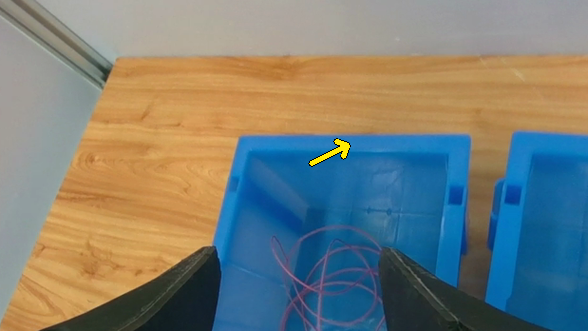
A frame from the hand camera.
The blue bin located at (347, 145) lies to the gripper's right.
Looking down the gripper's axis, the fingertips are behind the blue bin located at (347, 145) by 11 cm.
